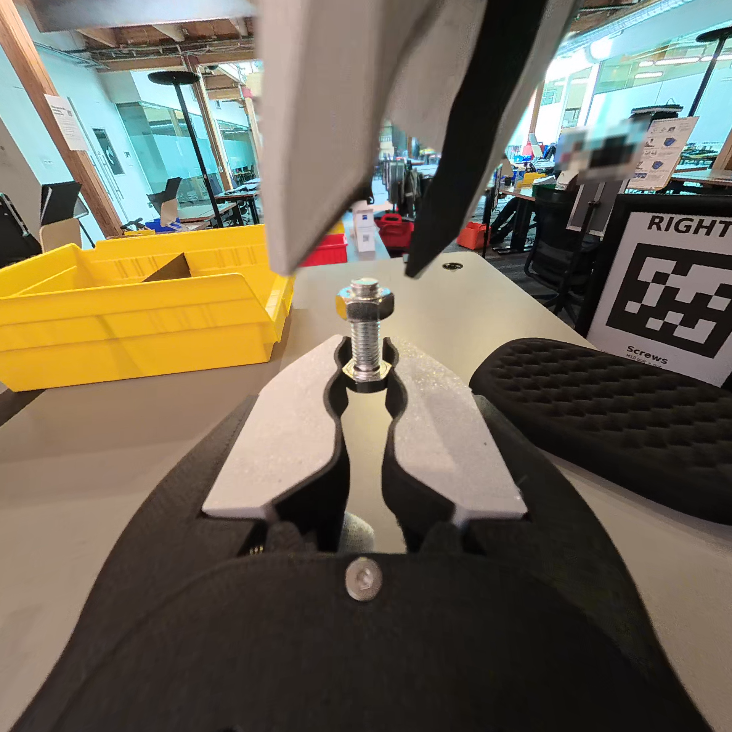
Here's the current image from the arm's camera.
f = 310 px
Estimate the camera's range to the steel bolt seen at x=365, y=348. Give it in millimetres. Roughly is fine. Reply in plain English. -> About 103 millimeters from the camera.
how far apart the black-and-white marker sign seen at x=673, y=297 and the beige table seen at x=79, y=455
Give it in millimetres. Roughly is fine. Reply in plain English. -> Estimated: 773 millimeters.
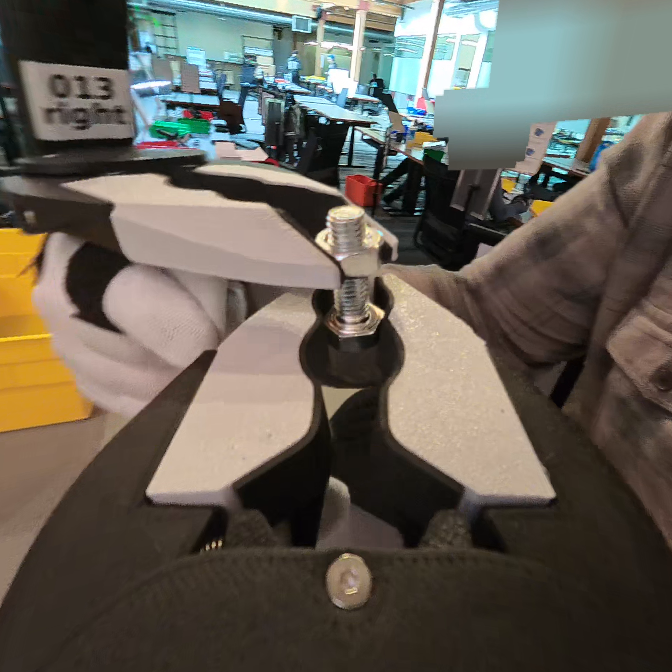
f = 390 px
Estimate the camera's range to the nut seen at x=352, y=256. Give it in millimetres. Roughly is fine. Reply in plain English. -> About 93 millimeters from the camera.
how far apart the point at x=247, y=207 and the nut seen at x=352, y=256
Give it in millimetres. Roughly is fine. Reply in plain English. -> Estimated: 29 millimeters.
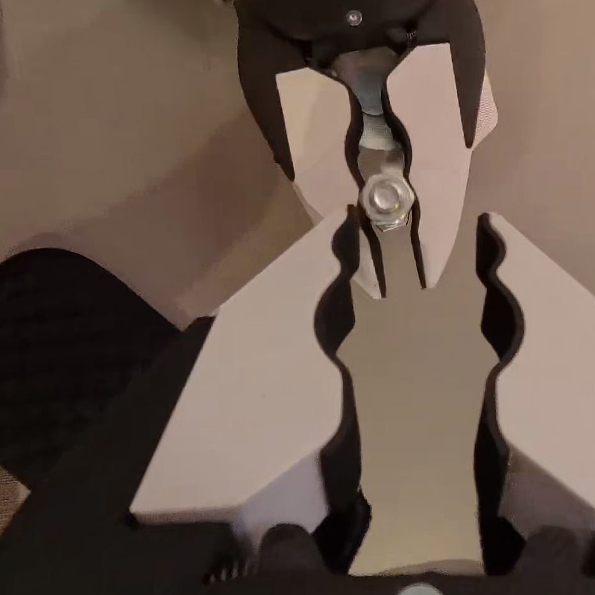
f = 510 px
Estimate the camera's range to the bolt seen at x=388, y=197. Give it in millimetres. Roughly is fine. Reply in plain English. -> About 160 millimeters from the camera.
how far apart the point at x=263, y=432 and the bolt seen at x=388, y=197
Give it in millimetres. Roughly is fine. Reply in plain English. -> Estimated: 103 millimeters.
